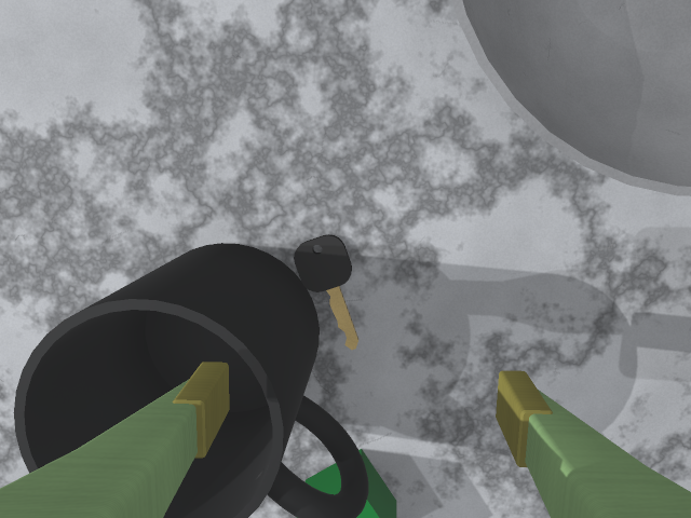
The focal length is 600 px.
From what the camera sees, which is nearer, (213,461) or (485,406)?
(213,461)

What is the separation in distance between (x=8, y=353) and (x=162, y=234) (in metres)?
0.089

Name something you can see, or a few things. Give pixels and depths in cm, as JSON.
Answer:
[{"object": "key", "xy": [328, 277], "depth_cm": 24.5}, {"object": "mug", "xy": [166, 353], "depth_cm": 25.6}]

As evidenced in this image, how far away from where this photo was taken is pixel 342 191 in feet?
0.793

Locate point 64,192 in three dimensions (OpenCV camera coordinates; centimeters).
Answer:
(-11.6, -2.7, 25.0)

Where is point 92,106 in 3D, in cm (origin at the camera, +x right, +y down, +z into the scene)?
(-10.1, -6.1, 24.2)

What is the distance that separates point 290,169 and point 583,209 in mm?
119

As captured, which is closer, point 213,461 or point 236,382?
point 213,461

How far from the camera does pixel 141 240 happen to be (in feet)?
0.825

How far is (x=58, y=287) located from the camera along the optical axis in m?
0.258

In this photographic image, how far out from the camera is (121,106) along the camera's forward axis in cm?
24.1

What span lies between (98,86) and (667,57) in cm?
22.0

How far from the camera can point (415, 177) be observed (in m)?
0.238

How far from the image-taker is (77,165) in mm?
247

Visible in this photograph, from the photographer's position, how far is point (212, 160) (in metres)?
0.243

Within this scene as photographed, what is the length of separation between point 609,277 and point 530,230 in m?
0.038

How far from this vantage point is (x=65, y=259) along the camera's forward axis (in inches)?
10.06
